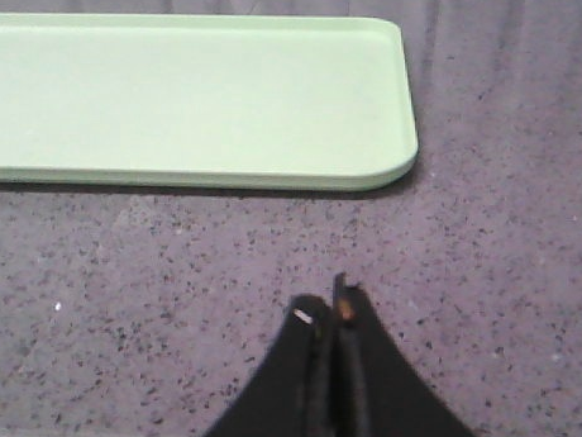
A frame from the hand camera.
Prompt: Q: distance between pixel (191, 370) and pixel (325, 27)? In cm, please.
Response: They're about 37.0 cm apart.

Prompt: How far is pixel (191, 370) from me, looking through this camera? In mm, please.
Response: Approximately 214 mm.

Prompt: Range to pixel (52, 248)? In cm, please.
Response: Roughly 27.5 cm from the viewpoint.

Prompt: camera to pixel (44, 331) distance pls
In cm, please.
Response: 23.3 cm.

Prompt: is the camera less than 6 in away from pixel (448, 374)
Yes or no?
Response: No

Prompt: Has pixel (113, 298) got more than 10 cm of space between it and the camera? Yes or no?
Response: Yes

